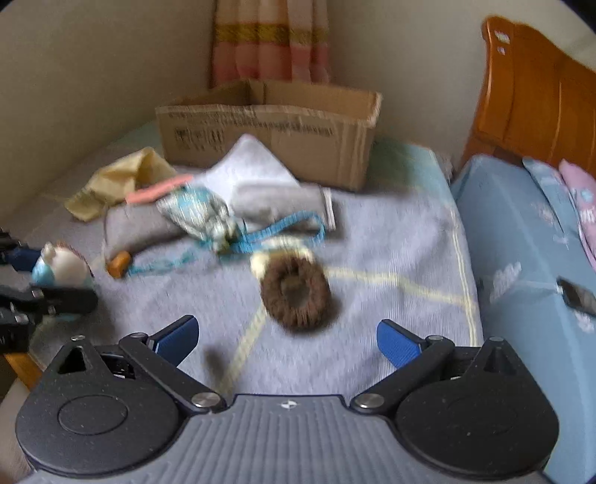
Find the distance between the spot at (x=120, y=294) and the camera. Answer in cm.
The spot at (x=120, y=294) sits about 17.2 centimetres away.
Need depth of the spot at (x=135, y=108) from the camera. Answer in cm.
The camera is 45.2 centimetres from the spot at (x=135, y=108).
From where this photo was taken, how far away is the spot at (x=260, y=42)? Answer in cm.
That's 59.0 centimetres.
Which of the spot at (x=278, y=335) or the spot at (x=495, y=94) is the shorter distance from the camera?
Looks like the spot at (x=278, y=335).
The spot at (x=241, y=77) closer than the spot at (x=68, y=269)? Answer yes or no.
No
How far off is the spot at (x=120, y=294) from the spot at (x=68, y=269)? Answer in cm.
Roughly 4.7 centimetres.
